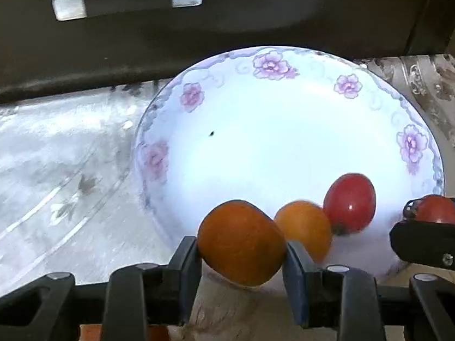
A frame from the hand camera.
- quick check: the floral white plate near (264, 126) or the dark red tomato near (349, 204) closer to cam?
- the dark red tomato
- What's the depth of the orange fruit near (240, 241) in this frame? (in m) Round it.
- approximately 0.13 meters
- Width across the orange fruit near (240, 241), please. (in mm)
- approximately 31 millimeters
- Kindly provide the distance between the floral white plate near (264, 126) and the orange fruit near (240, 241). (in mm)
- approximately 148 millimeters
